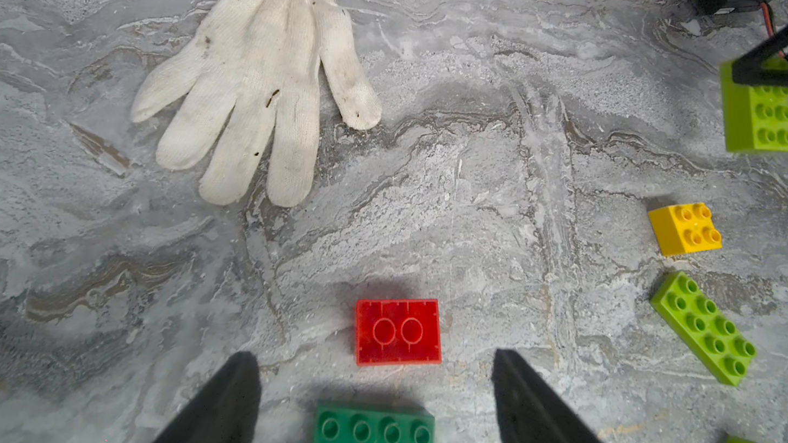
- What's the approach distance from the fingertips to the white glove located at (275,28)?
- 0.226 meters.
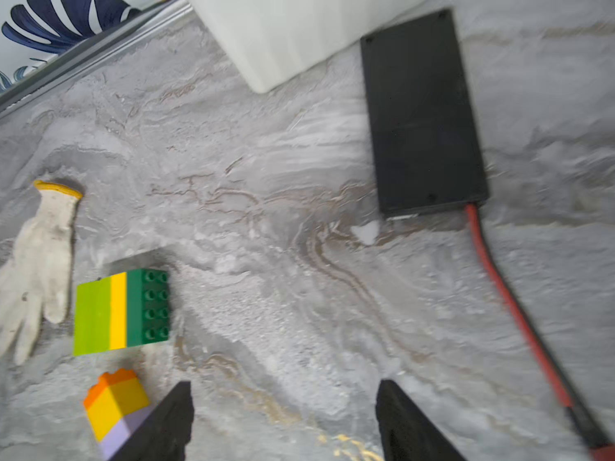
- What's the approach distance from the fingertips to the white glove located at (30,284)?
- 0.212 meters.
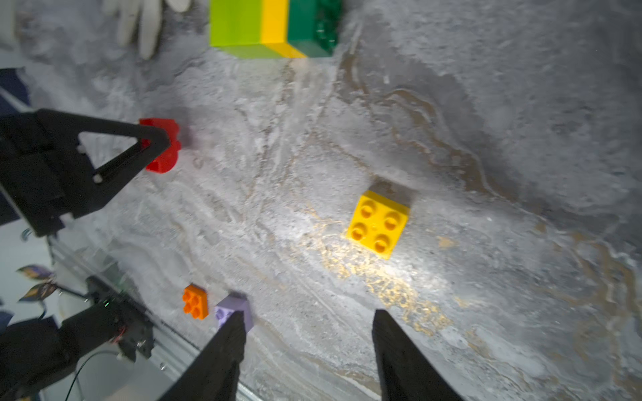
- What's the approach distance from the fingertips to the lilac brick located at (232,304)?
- 0.105 meters.
